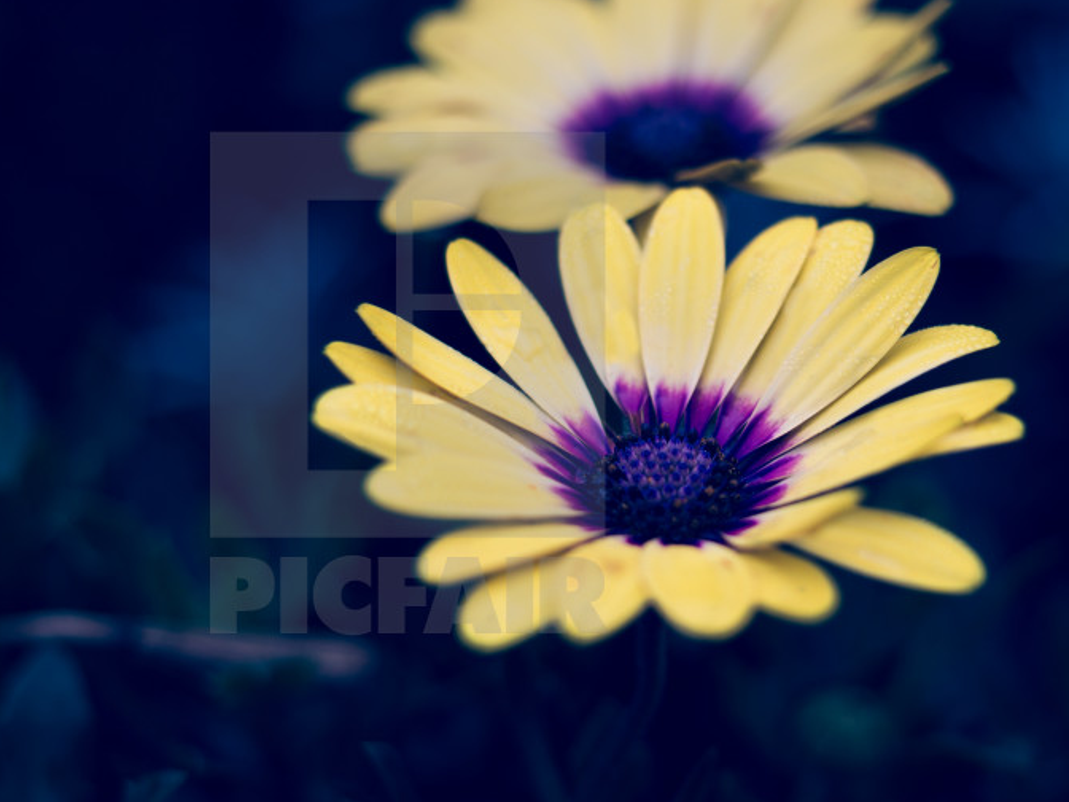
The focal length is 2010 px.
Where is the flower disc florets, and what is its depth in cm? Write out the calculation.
Position in the image: (670, 489)
Edges: (589, 482), (743, 494)
Span in pixels = sqrt((743 - 589)**2 + (494 - 482)**2) = 154 px
Physical span ~ 1.3 cm
Depth = focal length * physical span / span in pixels = 2010 * 1.3 / 154 = 17.0 cm
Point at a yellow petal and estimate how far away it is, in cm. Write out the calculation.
Position in the image: (680, 295)
Edges: (665, 422), (691, 188)
Span in pixels = sqrt((691 - 665)**2 + (422 - 188)**2) = 235 px
Physical span ~ 2.0 cm
Depth = focal length * physical span / span in pixels = 2010 * 2.0 / 235 = 17.1 cm
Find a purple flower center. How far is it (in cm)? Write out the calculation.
Position in the image: (665, 129)
Edges: (570, 137), (765, 123)
Span in pixels = sqrt((765 - 570)**2 + (137 - 123)**2) = 196 px
Physical span ~ 2.0 cm
Depth = focal length * physical span / span in pixels = 2010 * 2.0 / 196 = 20.5 cm
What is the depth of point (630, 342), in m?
0.176
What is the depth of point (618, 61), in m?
0.211
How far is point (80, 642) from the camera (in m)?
0.200
